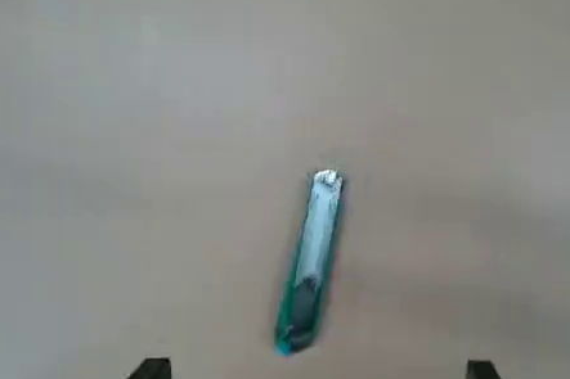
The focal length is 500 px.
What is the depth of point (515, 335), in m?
0.449
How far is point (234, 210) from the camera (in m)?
0.437
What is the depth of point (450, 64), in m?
0.418
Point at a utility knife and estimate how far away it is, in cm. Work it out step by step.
Location: (308, 264)
Edges: (290, 355), (336, 171)
Size in pixels = sqrt((336 - 290)^2 + (355 - 171)^2) = 190 px
Physical size: about 17.3 cm
Depth = focal length * physical size / size in pixels = 500 * 17.3 / 190 = 45.5 cm
